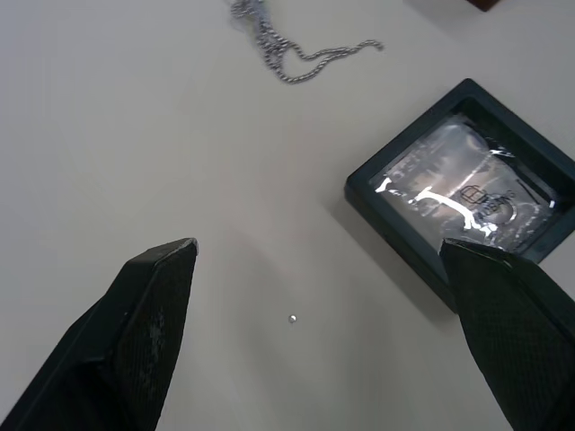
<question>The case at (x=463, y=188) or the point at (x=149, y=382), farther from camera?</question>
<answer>the case at (x=463, y=188)</answer>
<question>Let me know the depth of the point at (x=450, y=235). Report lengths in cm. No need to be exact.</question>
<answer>14 centimetres</answer>
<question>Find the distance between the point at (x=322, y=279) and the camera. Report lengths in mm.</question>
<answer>144 millimetres</answer>
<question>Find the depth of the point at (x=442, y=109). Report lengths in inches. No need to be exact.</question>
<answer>6 inches</answer>
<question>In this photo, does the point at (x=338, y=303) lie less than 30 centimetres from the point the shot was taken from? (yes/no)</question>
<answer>yes</answer>
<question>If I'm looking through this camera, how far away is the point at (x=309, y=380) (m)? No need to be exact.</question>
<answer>0.13 metres</answer>
